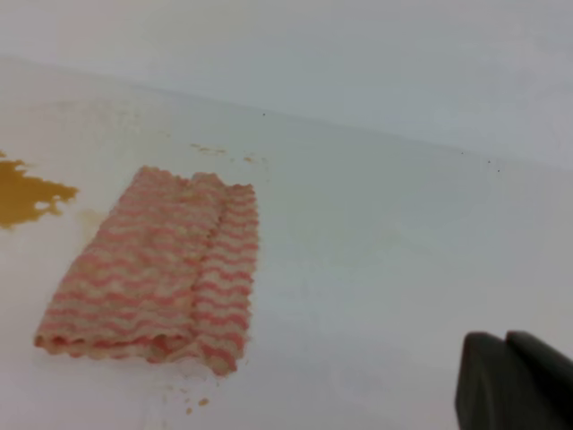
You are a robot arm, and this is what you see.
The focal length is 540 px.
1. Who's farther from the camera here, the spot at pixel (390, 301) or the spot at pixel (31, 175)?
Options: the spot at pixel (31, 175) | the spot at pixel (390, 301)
the spot at pixel (31, 175)
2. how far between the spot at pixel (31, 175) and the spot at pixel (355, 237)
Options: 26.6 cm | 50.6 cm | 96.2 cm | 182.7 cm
26.6 cm
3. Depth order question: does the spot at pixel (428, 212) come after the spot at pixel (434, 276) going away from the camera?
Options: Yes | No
Yes
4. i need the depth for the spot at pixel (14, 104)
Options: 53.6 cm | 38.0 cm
53.6 cm
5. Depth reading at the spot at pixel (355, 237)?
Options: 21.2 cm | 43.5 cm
43.5 cm
